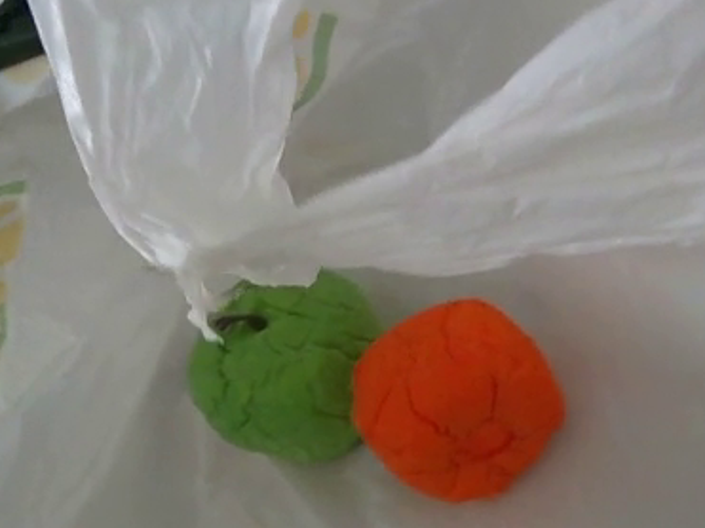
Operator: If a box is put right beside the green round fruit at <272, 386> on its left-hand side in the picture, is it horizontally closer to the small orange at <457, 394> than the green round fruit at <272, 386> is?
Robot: No.
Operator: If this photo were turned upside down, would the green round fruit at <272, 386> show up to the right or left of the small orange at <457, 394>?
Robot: Right.
